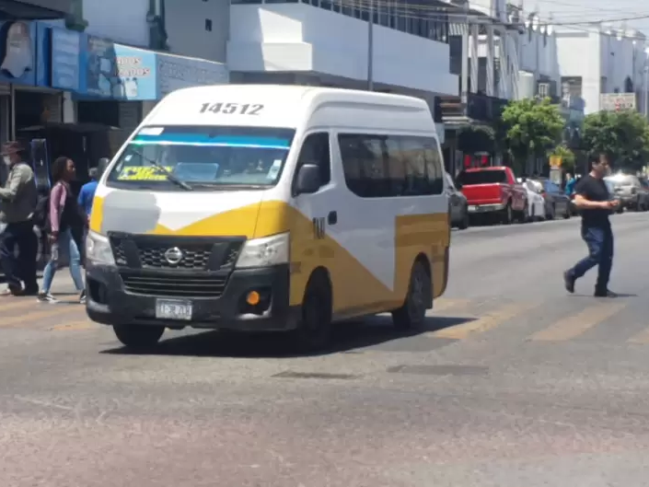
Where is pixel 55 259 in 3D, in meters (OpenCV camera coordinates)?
(-3.39, 0.20, 18.50)

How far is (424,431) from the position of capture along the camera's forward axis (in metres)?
9.47

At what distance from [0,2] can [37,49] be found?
128 inches

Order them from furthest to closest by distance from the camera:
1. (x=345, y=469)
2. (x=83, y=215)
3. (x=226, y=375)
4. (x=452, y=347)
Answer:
(x=83, y=215) → (x=452, y=347) → (x=226, y=375) → (x=345, y=469)

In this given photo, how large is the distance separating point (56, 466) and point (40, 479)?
0.34m

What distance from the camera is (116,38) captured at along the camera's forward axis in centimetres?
3725

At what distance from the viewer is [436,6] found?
5670 cm

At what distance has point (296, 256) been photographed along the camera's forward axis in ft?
42.9

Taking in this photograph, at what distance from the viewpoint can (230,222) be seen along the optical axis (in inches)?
503

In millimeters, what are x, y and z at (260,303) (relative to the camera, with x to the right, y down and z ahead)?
(-565, 525, 12839)

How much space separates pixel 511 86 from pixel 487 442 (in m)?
66.0

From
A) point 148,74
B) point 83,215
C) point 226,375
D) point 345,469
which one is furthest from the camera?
point 148,74

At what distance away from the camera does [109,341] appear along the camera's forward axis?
14504 mm

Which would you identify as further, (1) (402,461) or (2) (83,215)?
(2) (83,215)

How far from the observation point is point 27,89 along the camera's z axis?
33443 millimetres

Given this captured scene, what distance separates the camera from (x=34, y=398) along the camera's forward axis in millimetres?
10676

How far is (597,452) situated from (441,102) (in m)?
50.0

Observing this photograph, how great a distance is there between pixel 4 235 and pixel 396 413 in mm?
10465

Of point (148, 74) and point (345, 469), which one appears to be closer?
point (345, 469)

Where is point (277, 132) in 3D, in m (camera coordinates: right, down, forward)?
(-0.43, -1.03, 13.55)

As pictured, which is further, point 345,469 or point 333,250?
point 333,250

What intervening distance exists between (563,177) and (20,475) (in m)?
68.6

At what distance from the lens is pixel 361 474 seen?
8085 mm
